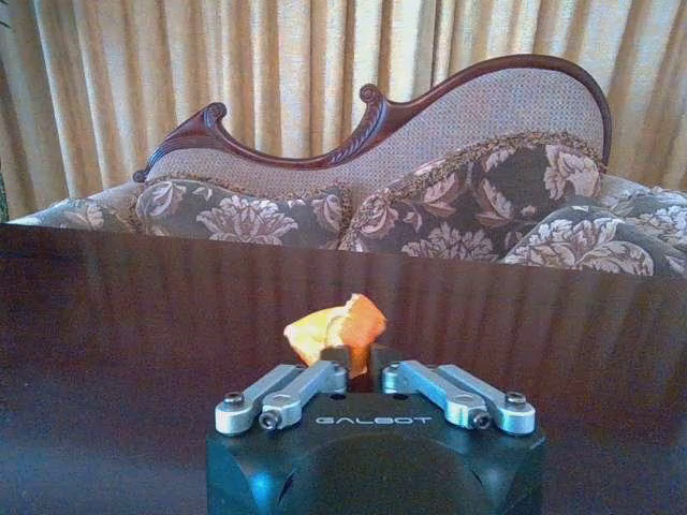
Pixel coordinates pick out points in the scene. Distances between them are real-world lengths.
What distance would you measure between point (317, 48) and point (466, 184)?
3.599 ft

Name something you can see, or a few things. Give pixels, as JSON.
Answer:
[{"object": "orange scrap", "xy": [335, 327]}]

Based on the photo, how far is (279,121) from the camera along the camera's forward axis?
2.039m

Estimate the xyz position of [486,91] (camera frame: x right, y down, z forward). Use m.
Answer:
(0.482, -0.549, 1.355)

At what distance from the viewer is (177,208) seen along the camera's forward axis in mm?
1338

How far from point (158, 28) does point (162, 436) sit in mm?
2242

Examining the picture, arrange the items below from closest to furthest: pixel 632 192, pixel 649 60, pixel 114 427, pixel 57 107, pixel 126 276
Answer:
pixel 114 427, pixel 126 276, pixel 632 192, pixel 649 60, pixel 57 107

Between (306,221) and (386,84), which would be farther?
(386,84)

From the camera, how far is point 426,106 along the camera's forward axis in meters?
1.431

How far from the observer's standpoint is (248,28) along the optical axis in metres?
1.886

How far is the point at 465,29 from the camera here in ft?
5.902

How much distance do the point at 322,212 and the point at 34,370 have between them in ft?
3.875

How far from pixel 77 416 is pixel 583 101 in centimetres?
156.9

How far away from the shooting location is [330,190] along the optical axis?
1.408 metres

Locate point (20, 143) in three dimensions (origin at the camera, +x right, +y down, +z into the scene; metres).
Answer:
(-1.688, -0.623, 2.206)

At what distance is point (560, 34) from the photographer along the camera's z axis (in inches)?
69.09

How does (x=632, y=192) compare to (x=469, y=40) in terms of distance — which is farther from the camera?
(x=469, y=40)

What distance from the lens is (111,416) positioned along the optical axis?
0.610 ft
